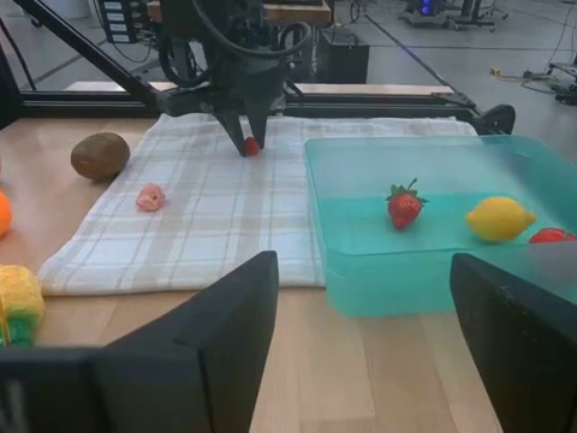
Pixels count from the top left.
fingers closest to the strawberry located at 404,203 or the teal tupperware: The teal tupperware
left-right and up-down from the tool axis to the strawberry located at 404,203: 0.067 m right, 0.068 m down
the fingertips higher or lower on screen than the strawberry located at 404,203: Lower
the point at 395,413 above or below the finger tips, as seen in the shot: Below
